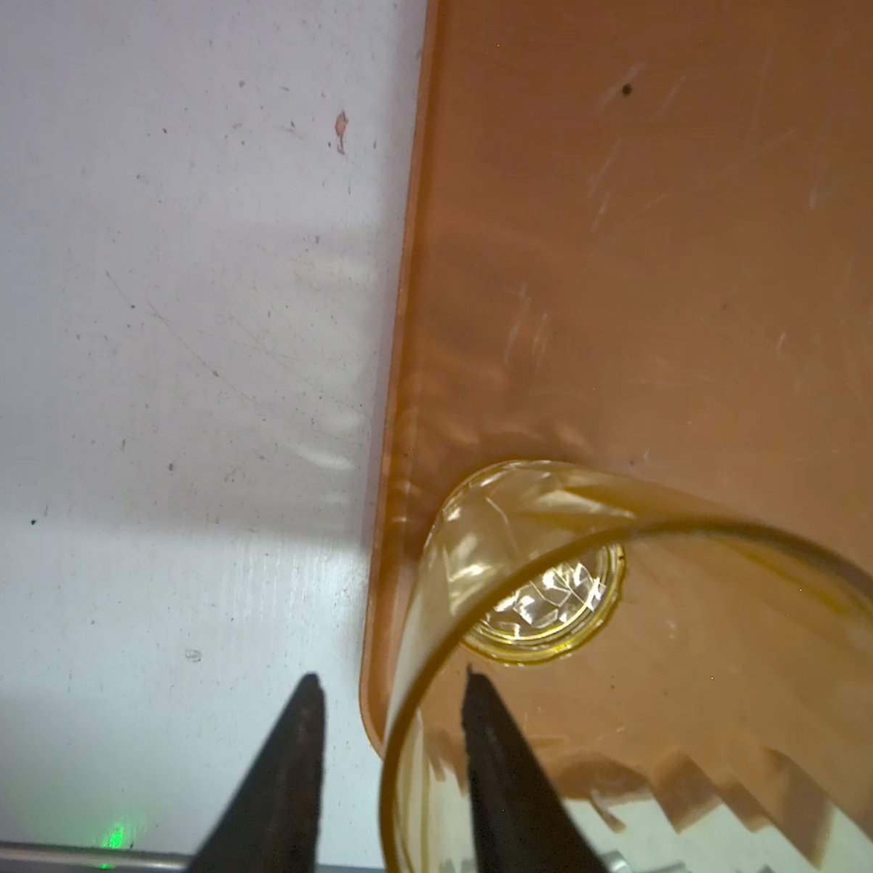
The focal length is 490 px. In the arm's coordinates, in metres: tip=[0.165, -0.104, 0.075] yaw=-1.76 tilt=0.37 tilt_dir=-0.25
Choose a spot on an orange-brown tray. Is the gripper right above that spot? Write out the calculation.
Orange-brown tray: pixel (746, 289)
Spot straight below the gripper: (389, 711)
Error right in the picture ≈ 0.110 m
Error up in the picture ≈ 0.084 m
Picture right, in the arm's axes = (cos(yaw), sin(yaw)) = (cos(-1.76), sin(-1.76)) = (-0.188, -0.982)
Picture up, in the arm's axes = (-sin(yaw), cos(yaw)) = (0.982, -0.188)
Move = error right × picture right + error up × picture up = 0.110 × (-0.188, -0.982) + 0.084 × (0.982, -0.188) = (0.062, -0.124) m
Goal = tip + move = (0.165, -0.104) + (0.062, -0.124) = (0.227, -0.228) m
Length of the move = √(0.062² + (-0.124)²) = 0.139 m
Lined up (within 0.02 m)? 0.139 ≥ 0.02, so no
